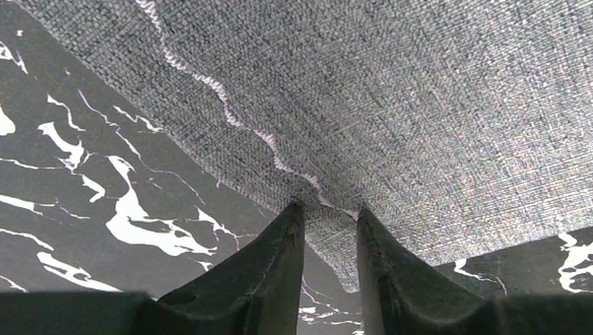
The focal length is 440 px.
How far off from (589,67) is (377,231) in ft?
0.219

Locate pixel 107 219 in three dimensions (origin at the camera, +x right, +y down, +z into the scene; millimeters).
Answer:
(-67, 19, 163)

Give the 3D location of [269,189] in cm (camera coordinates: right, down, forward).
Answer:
(-0.8, 0.7, 14.3)

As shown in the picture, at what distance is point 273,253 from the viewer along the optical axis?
0.100m

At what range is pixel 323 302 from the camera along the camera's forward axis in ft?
0.670

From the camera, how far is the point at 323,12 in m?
0.096

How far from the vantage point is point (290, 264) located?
0.113 m

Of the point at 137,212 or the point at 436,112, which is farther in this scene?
the point at 137,212

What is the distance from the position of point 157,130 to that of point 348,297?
0.388 feet

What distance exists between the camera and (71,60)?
11.2 centimetres

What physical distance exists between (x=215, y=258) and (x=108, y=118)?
0.075 m

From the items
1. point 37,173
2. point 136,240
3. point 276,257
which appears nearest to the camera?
point 276,257

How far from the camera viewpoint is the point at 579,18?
0.092 meters

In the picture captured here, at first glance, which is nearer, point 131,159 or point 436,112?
point 436,112

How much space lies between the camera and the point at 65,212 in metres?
0.161

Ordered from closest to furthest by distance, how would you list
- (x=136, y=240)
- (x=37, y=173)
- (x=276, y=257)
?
1. (x=276, y=257)
2. (x=37, y=173)
3. (x=136, y=240)

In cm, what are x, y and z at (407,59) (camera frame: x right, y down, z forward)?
(2.7, -2.6, 10.3)

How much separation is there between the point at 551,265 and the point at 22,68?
19.3 centimetres

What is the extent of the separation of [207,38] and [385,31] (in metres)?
0.041

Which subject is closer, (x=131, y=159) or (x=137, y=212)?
(x=131, y=159)

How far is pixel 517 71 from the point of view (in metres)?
0.103

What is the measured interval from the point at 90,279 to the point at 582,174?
0.640 ft

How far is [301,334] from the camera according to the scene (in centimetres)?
23.3
